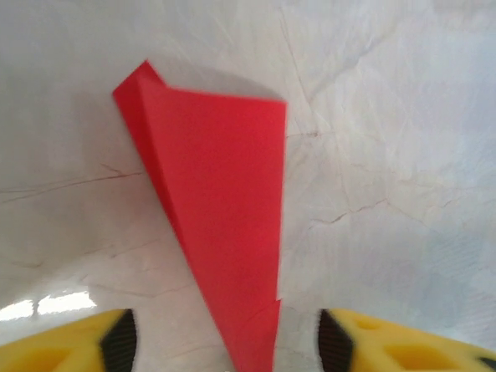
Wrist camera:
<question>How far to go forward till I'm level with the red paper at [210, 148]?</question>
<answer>About 5.6 centimeters.</answer>
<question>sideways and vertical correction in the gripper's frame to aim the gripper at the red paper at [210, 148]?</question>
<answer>Left: 0.6 centimeters and up: 3.5 centimeters.</answer>
